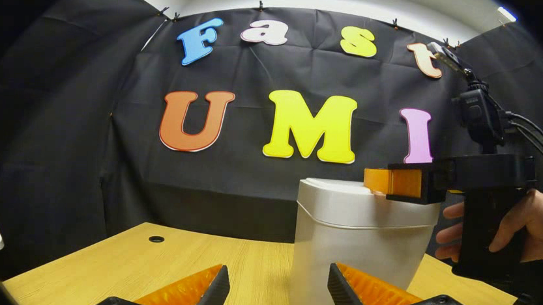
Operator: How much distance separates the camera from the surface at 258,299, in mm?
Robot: 297
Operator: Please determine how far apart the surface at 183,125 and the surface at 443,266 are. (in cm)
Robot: 104.8
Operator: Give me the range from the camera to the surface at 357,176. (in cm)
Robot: 68.8
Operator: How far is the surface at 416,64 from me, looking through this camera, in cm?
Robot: 76.2
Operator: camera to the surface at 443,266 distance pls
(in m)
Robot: 0.366
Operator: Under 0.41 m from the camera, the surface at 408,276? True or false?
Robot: True.
